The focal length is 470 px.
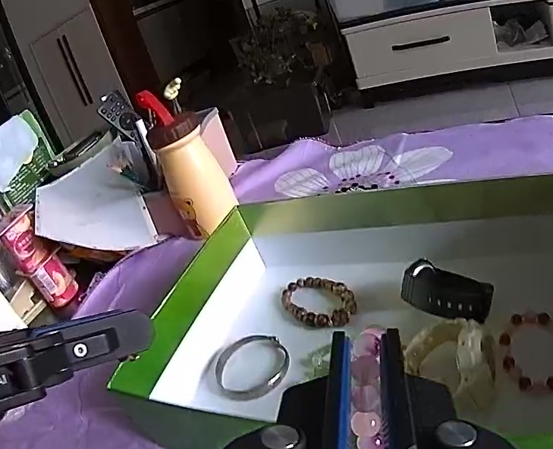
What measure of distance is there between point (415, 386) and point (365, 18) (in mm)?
1876

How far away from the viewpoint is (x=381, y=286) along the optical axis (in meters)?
0.363

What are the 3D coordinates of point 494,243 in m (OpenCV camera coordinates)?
(0.165, 0.014, 0.328)

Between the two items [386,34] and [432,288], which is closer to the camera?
[432,288]

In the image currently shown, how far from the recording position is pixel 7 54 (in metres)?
3.228

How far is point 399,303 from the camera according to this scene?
0.339m

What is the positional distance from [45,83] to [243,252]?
305.5 centimetres

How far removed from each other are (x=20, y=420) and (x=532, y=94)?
1.826 meters

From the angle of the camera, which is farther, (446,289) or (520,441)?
(446,289)

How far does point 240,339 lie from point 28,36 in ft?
10.322

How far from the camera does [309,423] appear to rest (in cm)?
8.9

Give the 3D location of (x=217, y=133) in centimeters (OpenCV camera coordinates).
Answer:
(-8.6, -12.6, 64.9)

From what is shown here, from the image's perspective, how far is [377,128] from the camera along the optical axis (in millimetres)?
1760

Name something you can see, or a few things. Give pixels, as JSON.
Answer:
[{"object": "pink bead bracelet", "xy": [364, 405]}, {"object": "red bead bracelet", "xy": [535, 352]}]

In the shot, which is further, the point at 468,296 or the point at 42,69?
the point at 42,69

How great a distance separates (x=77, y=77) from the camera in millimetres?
2724

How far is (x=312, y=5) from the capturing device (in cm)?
202.7

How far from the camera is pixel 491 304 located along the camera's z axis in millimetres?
300
